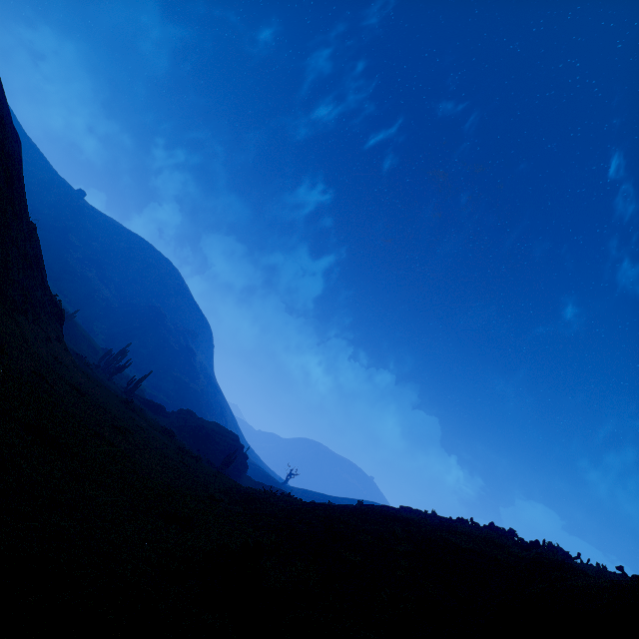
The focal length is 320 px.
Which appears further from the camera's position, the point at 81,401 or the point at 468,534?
the point at 81,401

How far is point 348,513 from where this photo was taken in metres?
9.20

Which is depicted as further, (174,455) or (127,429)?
(174,455)

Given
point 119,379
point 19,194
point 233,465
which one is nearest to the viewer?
point 19,194

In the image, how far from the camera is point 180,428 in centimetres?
4603

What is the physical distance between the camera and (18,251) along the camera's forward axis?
1550cm

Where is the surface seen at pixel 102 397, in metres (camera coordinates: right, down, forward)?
(-11.67, 4.21, 17.17)

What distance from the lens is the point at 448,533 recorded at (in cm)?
855

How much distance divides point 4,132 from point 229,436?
43910mm

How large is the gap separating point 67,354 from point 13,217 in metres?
8.27

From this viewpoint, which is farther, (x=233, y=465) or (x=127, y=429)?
(x=233, y=465)

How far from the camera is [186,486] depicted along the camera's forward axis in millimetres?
10547

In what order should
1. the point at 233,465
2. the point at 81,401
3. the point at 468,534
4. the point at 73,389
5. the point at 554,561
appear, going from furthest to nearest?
the point at 233,465 → the point at 73,389 → the point at 81,401 → the point at 468,534 → the point at 554,561

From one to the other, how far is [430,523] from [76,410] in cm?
1113

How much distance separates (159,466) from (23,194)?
1656 centimetres

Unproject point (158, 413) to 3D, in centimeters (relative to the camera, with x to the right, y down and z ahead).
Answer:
(-2334, 1366, 4625)

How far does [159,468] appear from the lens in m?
10.6

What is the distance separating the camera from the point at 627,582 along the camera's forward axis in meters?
2.41

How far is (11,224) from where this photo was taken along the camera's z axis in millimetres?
14766

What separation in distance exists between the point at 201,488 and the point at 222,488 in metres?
3.89

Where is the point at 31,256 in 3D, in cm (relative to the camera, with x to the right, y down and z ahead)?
(-1593, -351, 1767)

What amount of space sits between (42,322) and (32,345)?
4.76 meters

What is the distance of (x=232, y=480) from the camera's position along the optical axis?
18.8 meters
